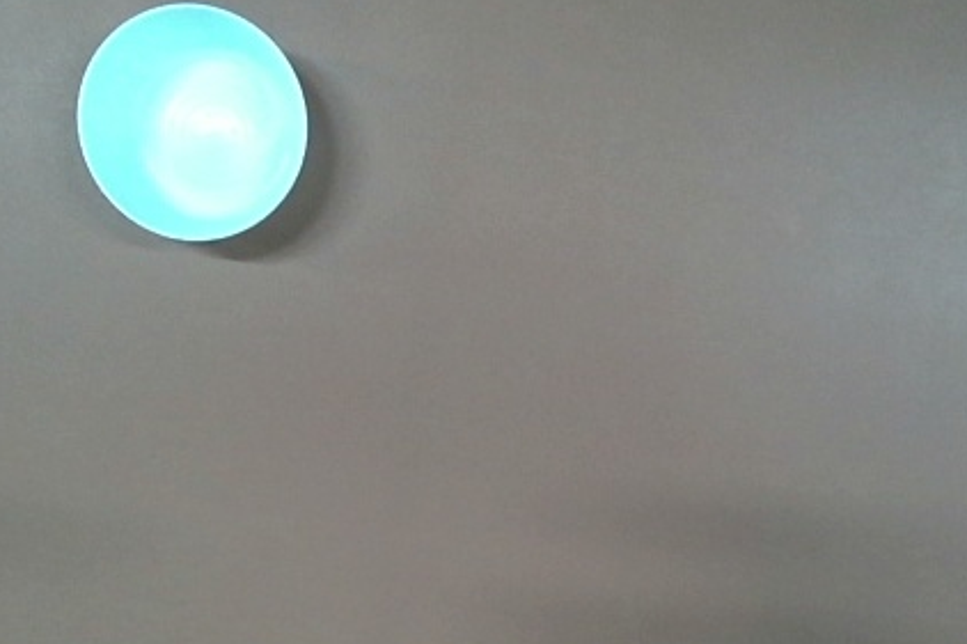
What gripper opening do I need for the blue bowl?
4.7 inches
